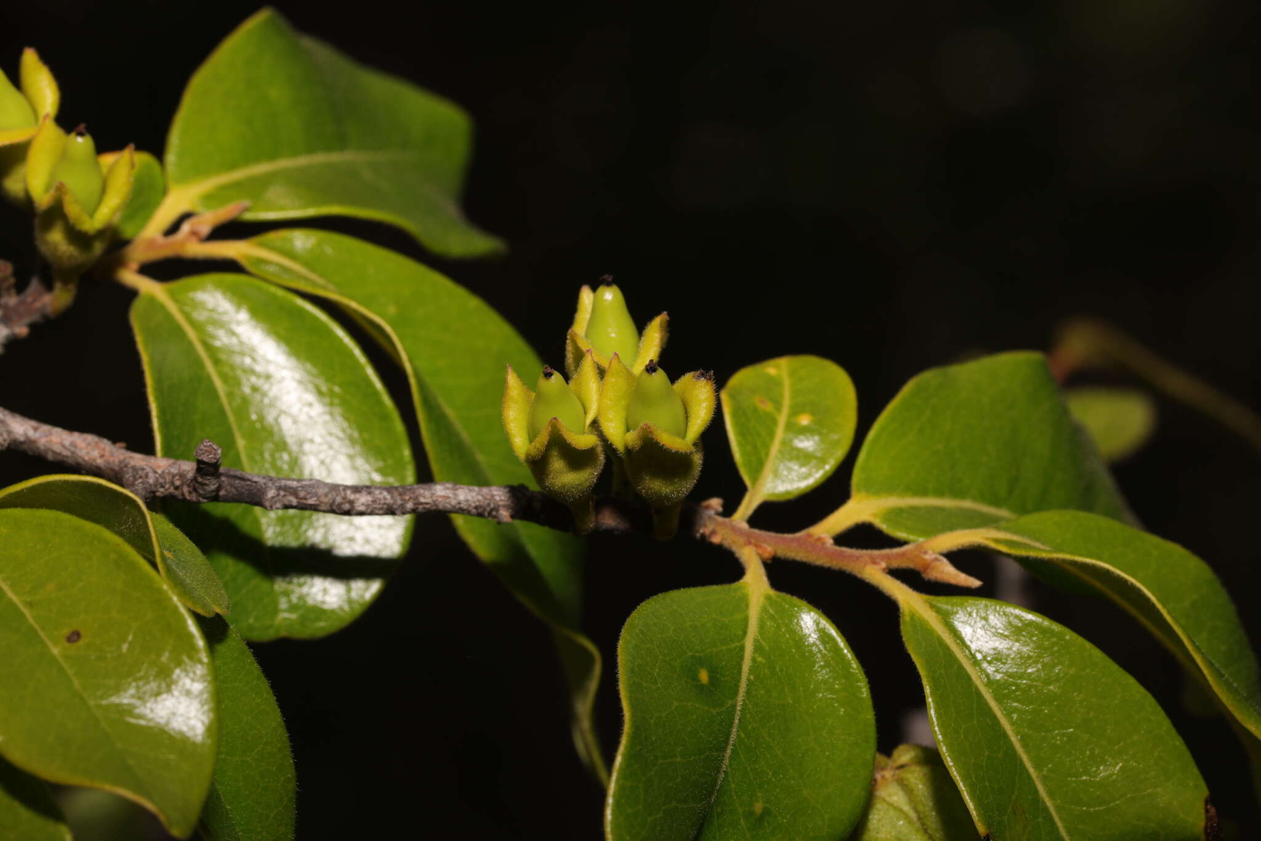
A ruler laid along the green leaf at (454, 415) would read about 5.4 centimetres.
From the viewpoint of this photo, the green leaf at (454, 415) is 12.8 centimetres away.
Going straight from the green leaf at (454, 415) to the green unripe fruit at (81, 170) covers 3.7 centimetres.
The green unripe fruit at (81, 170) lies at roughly 11.8 centimetres from the camera.
